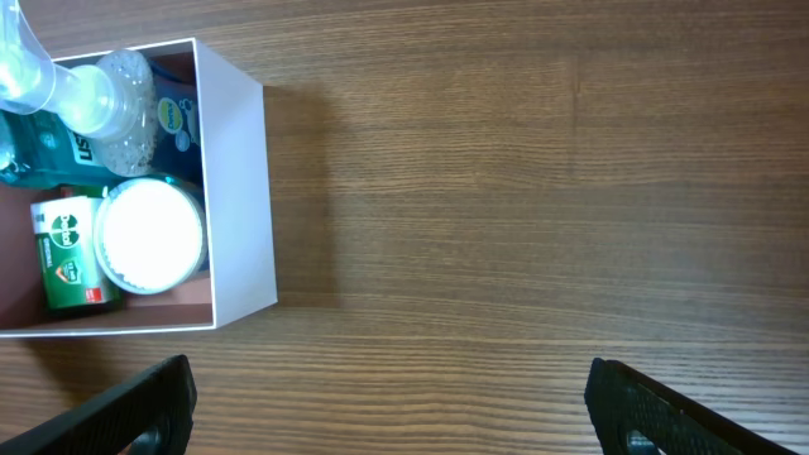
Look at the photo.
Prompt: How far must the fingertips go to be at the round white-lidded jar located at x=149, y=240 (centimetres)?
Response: 25.8 cm

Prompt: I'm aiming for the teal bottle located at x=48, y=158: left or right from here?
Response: left

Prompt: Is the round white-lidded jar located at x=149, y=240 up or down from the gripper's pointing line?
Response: down

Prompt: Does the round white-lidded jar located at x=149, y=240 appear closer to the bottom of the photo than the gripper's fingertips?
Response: no

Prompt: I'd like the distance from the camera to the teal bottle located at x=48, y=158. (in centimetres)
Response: 25.4 cm

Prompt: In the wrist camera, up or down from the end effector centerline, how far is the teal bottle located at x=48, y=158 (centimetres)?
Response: 0.4 cm up

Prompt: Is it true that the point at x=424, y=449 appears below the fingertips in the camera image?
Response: yes

